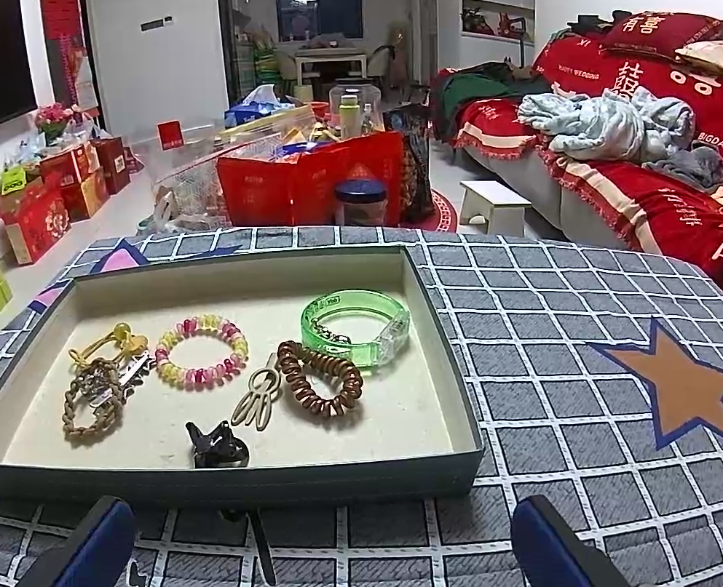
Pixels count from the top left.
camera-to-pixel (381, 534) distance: 186 mm
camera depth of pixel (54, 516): 178 mm
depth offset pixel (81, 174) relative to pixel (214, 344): 1841 mm
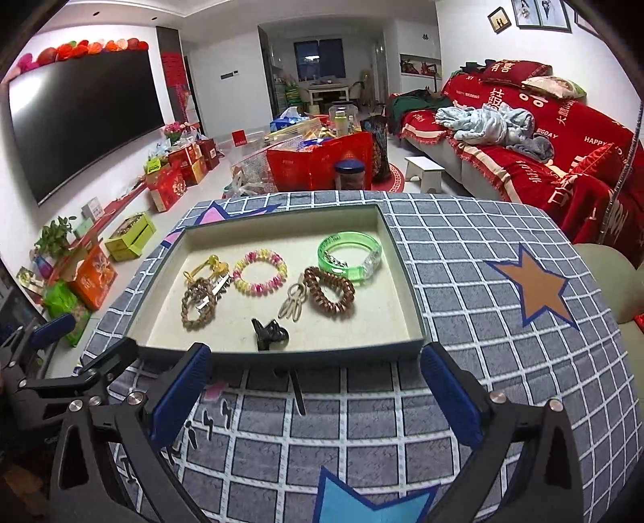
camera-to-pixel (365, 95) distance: 4453 mm
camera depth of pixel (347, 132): 991 mm
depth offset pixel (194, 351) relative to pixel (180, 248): -238 mm
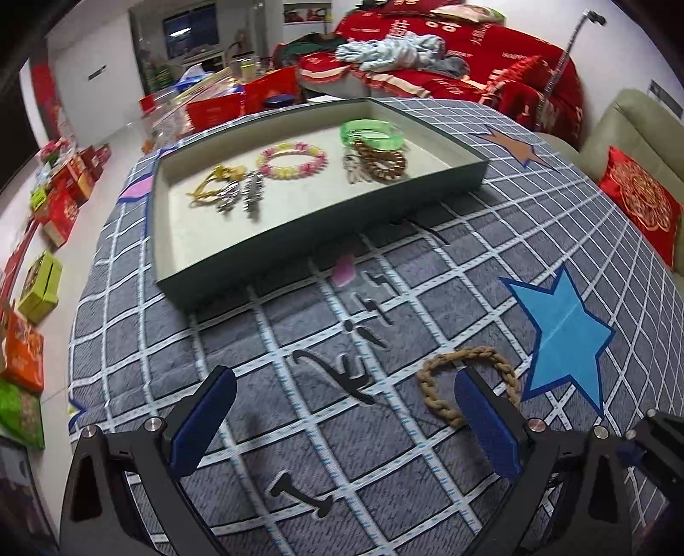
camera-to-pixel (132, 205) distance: 226 mm
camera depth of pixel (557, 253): 186 mm
